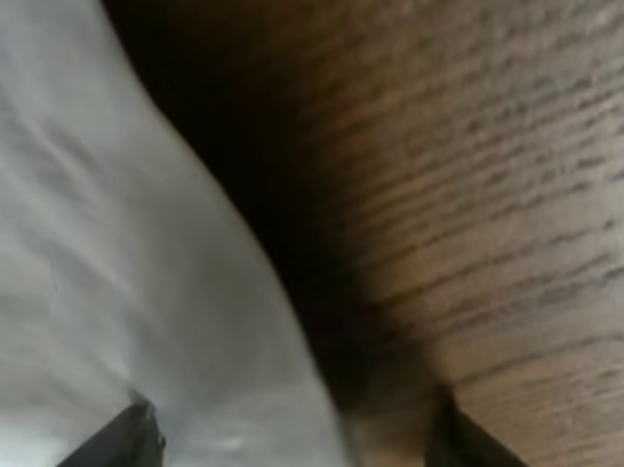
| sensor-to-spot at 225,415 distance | 3.8 inches |
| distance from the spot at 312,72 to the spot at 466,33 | 0.7 inches |
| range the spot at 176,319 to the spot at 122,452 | 0.7 inches |
